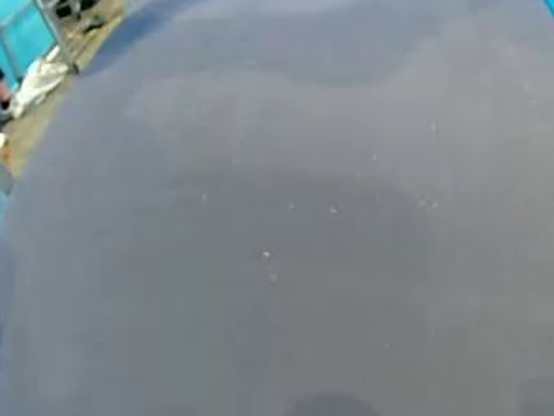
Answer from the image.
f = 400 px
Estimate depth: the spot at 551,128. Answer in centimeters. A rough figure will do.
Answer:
About 32 centimeters.
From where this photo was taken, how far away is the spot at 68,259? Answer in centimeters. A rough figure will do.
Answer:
Roughly 31 centimeters.
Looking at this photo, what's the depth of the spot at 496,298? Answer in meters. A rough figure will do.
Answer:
About 0.24 meters from the camera.
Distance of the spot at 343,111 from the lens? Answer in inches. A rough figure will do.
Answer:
The depth is 14 inches.
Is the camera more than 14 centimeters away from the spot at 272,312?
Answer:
Yes.
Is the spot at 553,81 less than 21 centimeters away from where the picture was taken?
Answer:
No.
